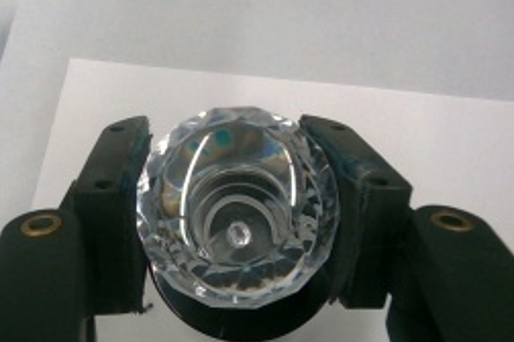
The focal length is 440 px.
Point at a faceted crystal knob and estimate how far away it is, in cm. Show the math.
Position in the image: (235, 206)
Edge pixels: (137, 208), (337, 208)
Apparent size = 337 - 137 = 200 px
Real size: about 4.0 cm
Distance from the camera = focal length * real size / apparent size = 440 * 4.0 / 200 = 8.8 cm
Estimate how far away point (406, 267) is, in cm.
7.7
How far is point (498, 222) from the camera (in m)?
0.13
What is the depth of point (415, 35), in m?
0.15
